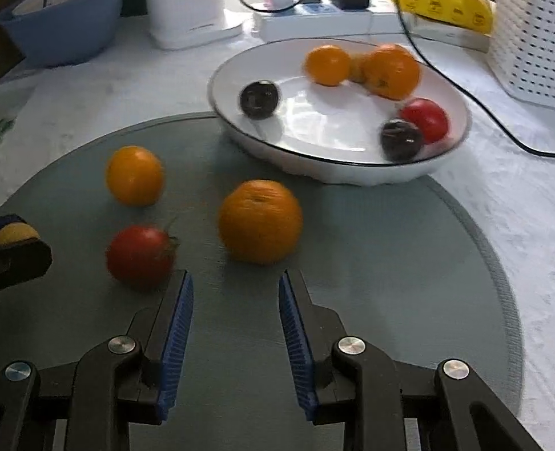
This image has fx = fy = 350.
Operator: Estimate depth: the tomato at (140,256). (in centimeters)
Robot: 14.8 centimeters.
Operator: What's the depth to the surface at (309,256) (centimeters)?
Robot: 17.1 centimeters.
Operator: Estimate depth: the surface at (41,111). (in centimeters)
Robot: 25.9 centimeters.
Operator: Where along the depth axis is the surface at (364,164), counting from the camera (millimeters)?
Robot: 160 millimeters.
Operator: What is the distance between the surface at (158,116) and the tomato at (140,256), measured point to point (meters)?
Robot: 0.144 meters.
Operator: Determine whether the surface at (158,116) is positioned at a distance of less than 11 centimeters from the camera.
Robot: No.
